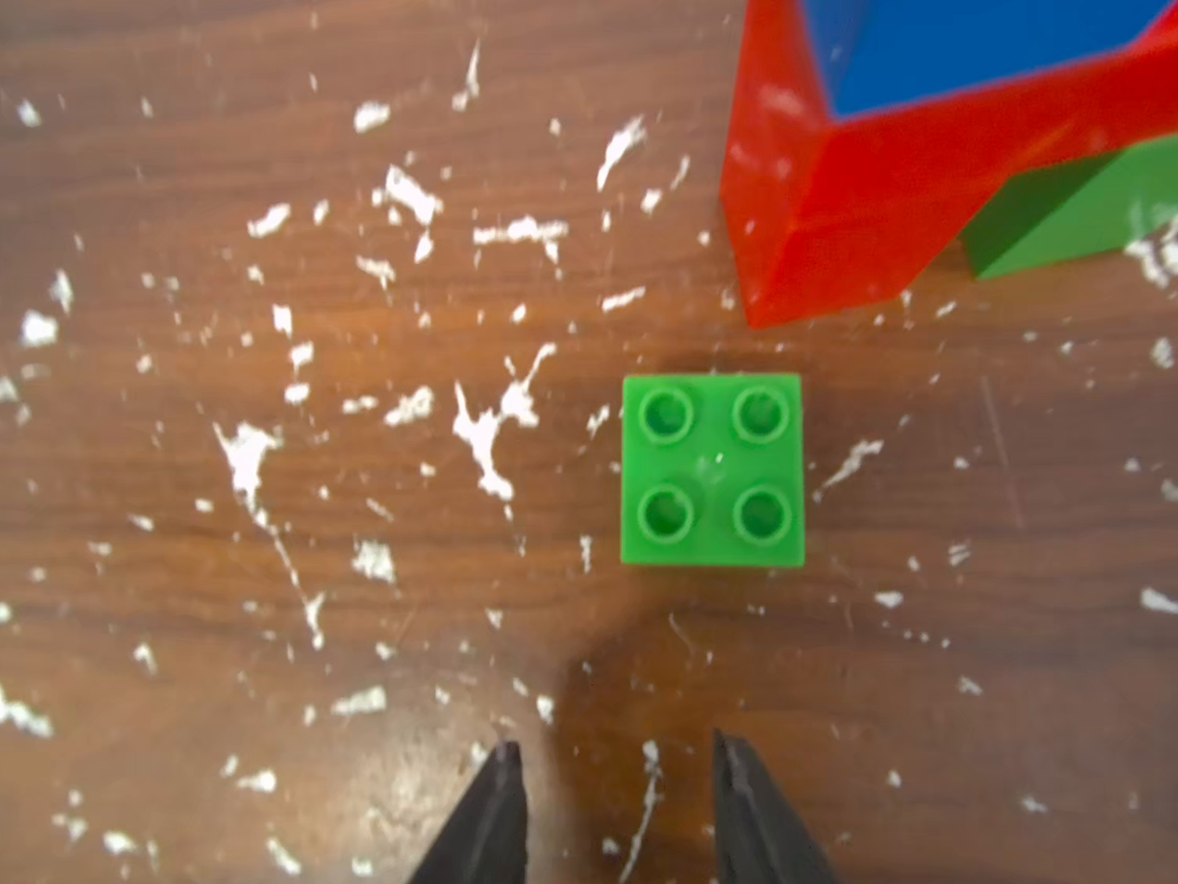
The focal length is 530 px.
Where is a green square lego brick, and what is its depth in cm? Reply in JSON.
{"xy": [710, 504], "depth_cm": 9.0}
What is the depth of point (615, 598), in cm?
11.1
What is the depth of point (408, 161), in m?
0.128
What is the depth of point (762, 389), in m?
0.088
